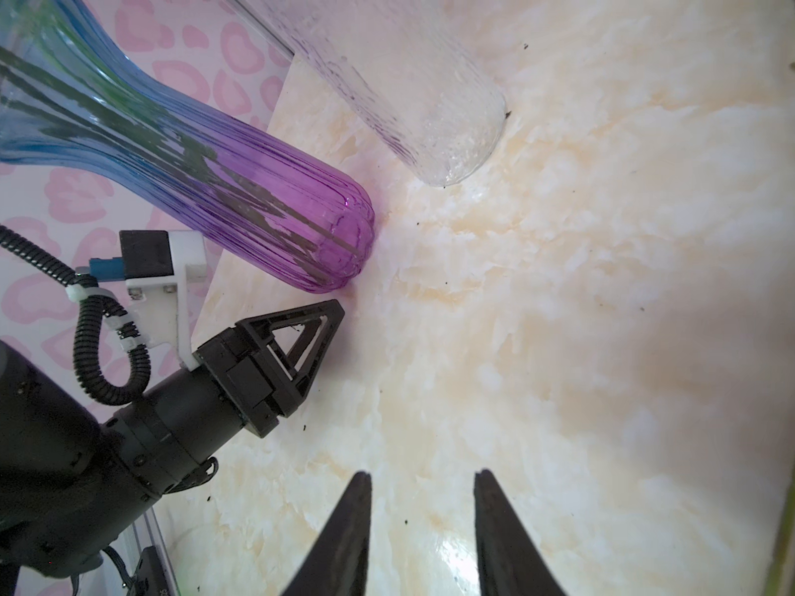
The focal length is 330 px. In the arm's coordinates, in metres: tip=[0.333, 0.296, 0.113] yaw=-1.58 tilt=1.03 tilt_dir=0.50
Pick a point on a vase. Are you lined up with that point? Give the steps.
Vase: at (56, 102)
Spot straight below the gripper: (543, 467)
Offset right in the image ≈ -0.168 m
Offset up in the image ≈ 0.173 m
Image right, in the arm's axes = (cos(yaw), sin(yaw)) = (cos(-1.58), sin(-1.58)) = (-0.009, -1.000)
Image up, in the arm's axes = (-sin(yaw), cos(yaw)) = (1.000, -0.009)
Move = offset right × image right + offset up × image up = -0.168 × (-0.009, -1.000) + 0.173 × (1.000, -0.009) = (0.175, 0.166) m
Goal = tip + move = (0.333, 0.296) + (0.175, 0.166) = (0.508, 0.462) m
Distance to move = √(0.175² + 0.166²) = 0.241 m
Lined up (within 0.02 m)? 0.241 ≥ 0.02, so no
